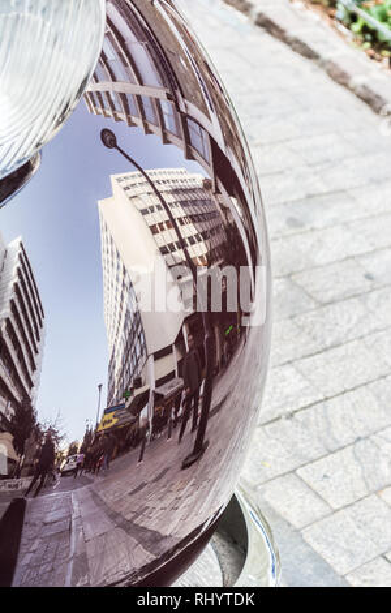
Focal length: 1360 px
[INFO] the paving stone at 314,249 distance to camera: 466 centimeters.
